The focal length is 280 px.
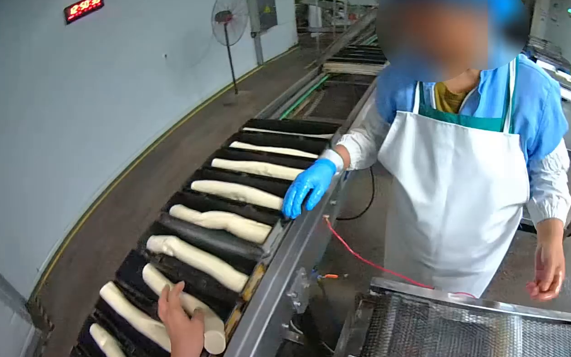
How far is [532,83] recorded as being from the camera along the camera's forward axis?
0.35m

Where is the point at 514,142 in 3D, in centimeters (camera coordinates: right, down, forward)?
(41.5, -8.3, 38.9)

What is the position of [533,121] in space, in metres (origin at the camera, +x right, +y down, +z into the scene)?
(0.446, -0.128, 0.362)

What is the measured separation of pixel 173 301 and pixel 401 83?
0.62 m

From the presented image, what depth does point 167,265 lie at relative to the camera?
62.4 cm

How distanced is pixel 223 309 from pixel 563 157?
804mm

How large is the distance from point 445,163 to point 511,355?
1.499 feet

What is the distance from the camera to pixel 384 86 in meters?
0.60

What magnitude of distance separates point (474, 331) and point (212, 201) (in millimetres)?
727

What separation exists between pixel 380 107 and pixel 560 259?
53.1 centimetres

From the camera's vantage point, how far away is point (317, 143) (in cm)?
91.2

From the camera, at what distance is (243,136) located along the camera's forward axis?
1007 mm

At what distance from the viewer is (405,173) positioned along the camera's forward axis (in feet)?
1.83

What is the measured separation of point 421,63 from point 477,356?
627mm

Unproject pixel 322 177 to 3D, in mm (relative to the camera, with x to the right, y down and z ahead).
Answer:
(86, -2, 651)

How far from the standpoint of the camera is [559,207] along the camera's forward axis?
0.37 meters

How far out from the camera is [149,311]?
48.3 cm

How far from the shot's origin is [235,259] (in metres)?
0.60
